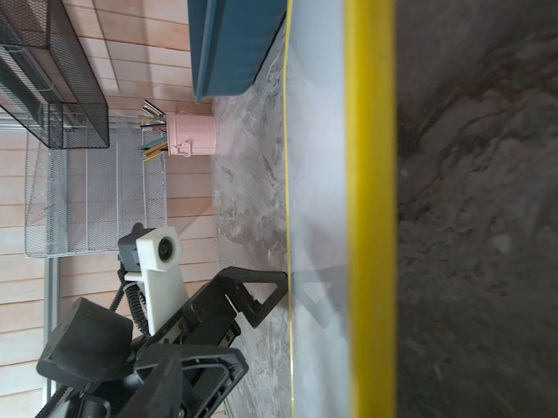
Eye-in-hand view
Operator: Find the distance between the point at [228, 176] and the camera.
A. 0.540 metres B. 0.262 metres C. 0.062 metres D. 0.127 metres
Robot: A
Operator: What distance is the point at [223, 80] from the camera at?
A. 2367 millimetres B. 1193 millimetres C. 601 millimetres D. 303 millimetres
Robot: D
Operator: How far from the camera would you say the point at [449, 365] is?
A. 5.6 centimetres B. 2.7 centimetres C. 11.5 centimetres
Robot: C
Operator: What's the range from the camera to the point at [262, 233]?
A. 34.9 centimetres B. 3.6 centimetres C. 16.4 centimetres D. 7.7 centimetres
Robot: A
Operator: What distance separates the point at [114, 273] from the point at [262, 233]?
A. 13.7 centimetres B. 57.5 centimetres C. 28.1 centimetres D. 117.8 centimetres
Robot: B
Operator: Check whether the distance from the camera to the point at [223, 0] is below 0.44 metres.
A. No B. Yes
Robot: B
